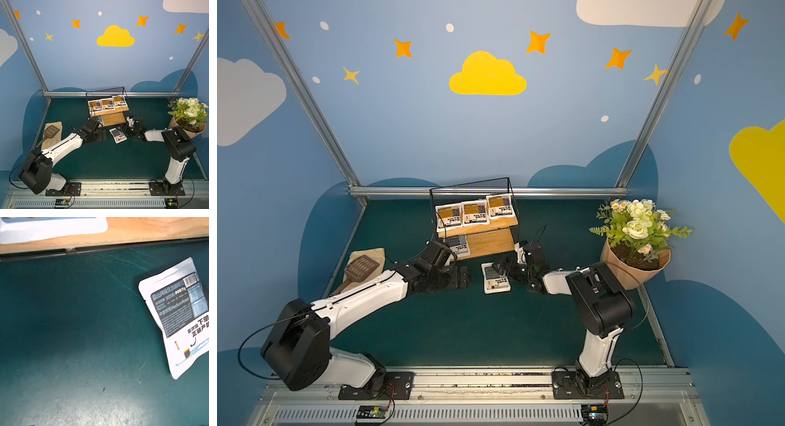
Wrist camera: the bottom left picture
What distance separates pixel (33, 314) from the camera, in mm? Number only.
163

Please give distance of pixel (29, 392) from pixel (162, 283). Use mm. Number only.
178

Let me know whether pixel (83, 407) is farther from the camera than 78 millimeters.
Yes.

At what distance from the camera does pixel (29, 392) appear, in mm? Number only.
162

